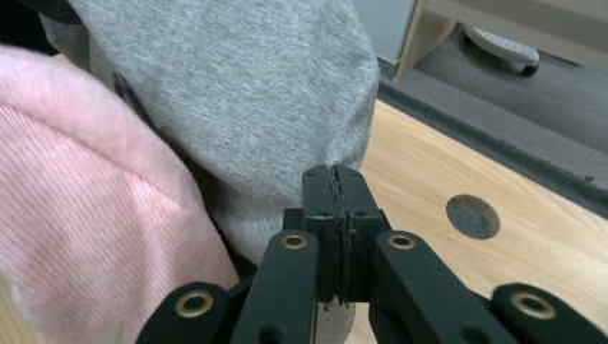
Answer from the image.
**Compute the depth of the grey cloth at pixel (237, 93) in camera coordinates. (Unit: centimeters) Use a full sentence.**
The camera sees the grey cloth at pixel (237, 93) at a depth of 11.2 cm.

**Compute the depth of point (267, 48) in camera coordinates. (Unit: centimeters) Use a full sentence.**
The camera sees point (267, 48) at a depth of 11.3 cm.

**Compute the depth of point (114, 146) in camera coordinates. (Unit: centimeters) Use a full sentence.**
The camera sees point (114, 146) at a depth of 10.4 cm.

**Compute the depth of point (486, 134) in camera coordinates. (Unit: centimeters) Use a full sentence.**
The camera sees point (486, 134) at a depth of 120.4 cm.

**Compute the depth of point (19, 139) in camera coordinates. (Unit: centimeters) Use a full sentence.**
The camera sees point (19, 139) at a depth of 9.2 cm.

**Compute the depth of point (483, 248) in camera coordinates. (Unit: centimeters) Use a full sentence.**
The camera sees point (483, 248) at a depth of 27.4 cm.

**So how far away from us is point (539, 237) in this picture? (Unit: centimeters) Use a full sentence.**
The camera sees point (539, 237) at a depth of 28.3 cm.

